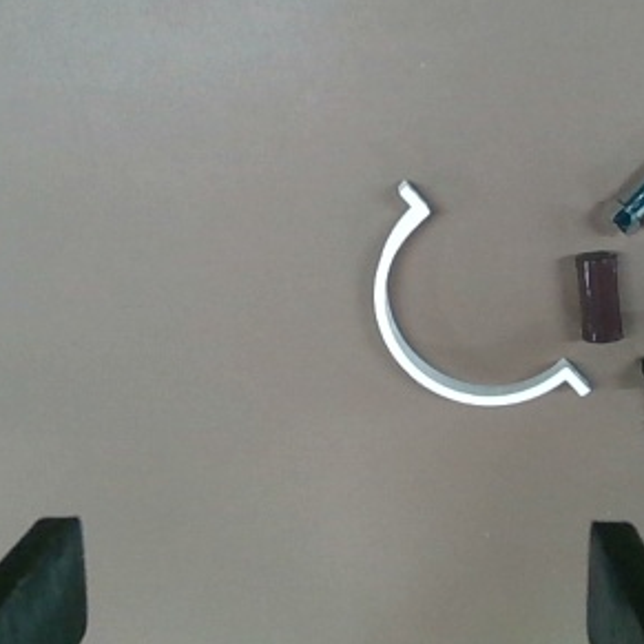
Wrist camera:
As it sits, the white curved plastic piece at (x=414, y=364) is 2.4 centimetres tall.
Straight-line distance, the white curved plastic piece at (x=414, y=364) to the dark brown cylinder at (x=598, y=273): 14.6 centimetres.
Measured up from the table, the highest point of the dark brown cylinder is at 2.5 centimetres.
